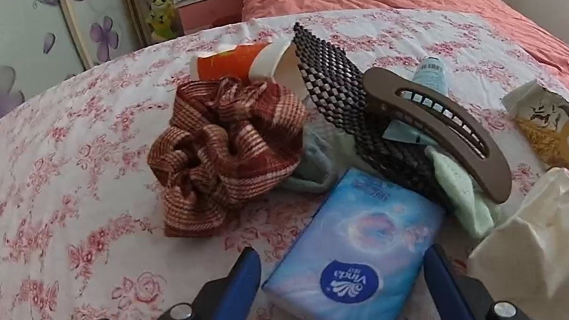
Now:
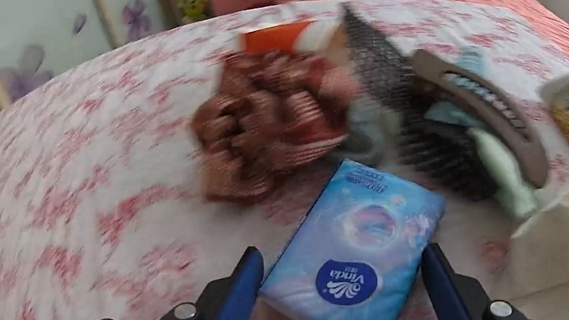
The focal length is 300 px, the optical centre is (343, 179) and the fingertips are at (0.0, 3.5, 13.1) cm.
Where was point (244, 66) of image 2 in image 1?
[200, 94]
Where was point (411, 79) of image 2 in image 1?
[366, 99]
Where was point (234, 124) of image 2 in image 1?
[191, 156]
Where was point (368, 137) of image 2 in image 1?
[323, 163]
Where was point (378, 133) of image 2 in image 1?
[333, 157]
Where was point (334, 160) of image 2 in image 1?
[291, 188]
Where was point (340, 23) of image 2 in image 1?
[295, 44]
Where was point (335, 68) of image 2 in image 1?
[288, 94]
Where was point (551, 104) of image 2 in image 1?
[516, 113]
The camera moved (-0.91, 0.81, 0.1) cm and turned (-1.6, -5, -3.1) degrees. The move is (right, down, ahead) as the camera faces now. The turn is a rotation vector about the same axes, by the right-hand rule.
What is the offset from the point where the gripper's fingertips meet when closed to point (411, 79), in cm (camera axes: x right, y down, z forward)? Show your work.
In image 1: (366, 99)
Lens distortion: too large to triangulate
Estimated depth ≈ 16.1 cm
Right of the camera ≈ 3.8 cm
Down from the camera ≈ -5.7 cm
From the fingertips = (right, down, depth) - fingertips = (3.8, -5.7, 16.1) - (0.0, 3.5, 13.1) = (3.8, -9.2, 3.0) cm
Would the fingertips close on that exact spot? no
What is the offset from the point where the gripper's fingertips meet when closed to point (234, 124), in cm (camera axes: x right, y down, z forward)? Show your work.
In image 1: (191, 156)
Lens distortion: noticeable, but triangulation still works here
Corrected for the turn = (191, 156) rotated by (1.6, 5, 3.1) degrees = (224, 141)
Shift in y = 141 - 124 = 17 px
Pixels from centre = 141 - 179 = -38 px
Depth = (focal length * move down - pixels from centre * move ahead) / shift = (300 * 0.81 - (-38) * 0.1) / 17 = (243 - (-3.8)) / 17 = 246.8 / 17 = 14.5 cm
Right of the camera ≈ -5.6 cm
Down from the camera ≈ -2.8 cm
From the fingertips = (right, down, depth) - fingertips = (-5.6, -2.8, 14.5) - (0.0, 3.5, 13.1) = (-5.6, -6.3, 1.4) cm
Would the fingertips close on that exact spot? no
